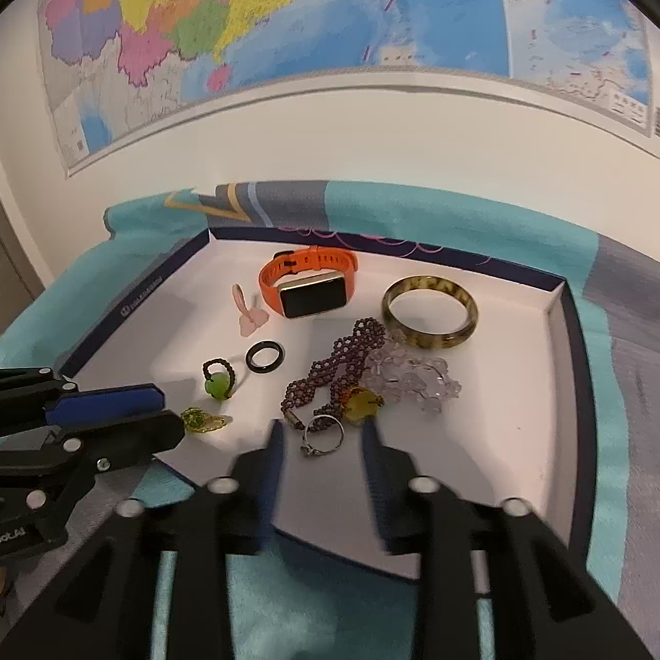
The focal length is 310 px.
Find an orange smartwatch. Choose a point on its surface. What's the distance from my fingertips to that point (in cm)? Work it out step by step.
Where the fingertips would meet: at (323, 437), depth ~ 12.9 cm
Orange smartwatch: at (323, 292), depth ~ 18.9 cm
Ahead = object depth - fingertip depth = 18.9 - 12.9 = 6.0 cm
Right of the fingertips ~ 0.0 cm
Down from the fingertips ~ -7.3 cm
Distance = sqrt(ahead**2 + right**2 + down**2) = sqrt(6.0**2 + 0.0**2 + (-7.3)**2) = 9.4 cm
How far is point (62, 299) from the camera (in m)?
0.295
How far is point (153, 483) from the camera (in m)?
0.136
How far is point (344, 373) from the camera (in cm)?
16.1
